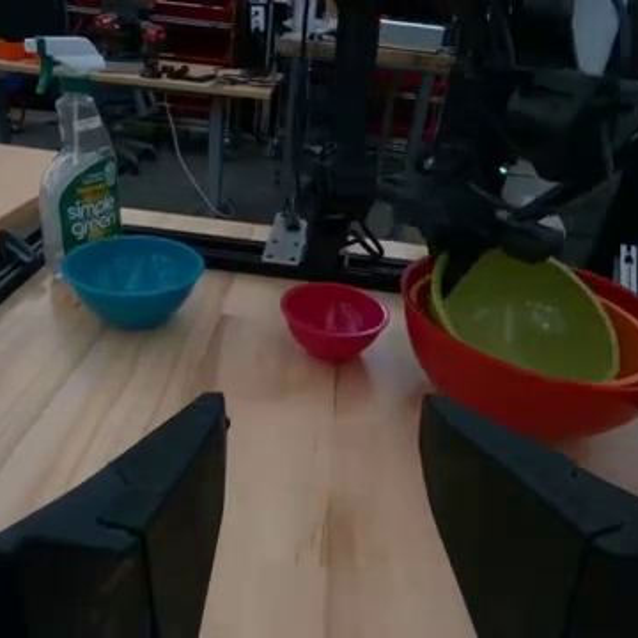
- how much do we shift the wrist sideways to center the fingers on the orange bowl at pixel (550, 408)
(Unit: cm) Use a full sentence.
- Lining my fingers up with the orange bowl at pixel (550, 408) takes a sideways move of 20.0 cm to the right.
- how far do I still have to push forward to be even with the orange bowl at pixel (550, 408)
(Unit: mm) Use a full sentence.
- The fingertips would draw level with the orange bowl at pixel (550, 408) after a forward move of 308 mm.
